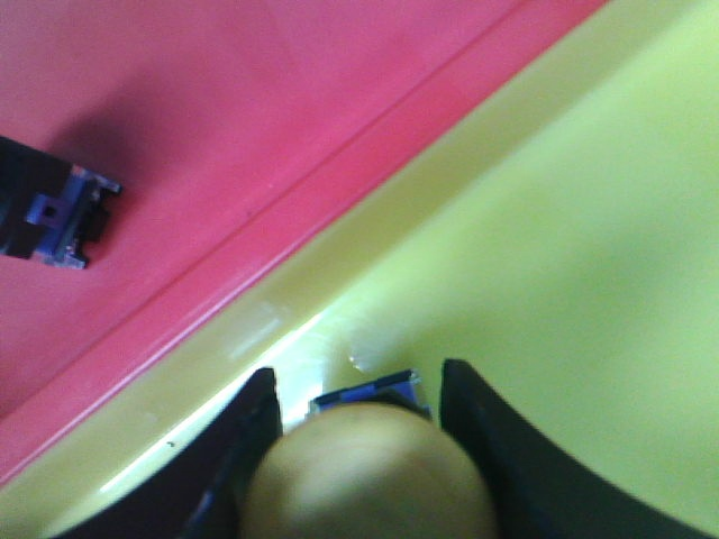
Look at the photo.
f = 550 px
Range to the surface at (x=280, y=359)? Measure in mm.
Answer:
168 mm
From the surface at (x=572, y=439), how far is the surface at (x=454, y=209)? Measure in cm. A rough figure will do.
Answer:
7 cm
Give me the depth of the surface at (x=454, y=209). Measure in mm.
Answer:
168 mm
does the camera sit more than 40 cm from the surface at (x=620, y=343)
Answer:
no
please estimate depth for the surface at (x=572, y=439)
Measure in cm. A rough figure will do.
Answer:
16 cm
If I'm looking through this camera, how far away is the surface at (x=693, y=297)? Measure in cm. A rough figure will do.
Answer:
16 cm
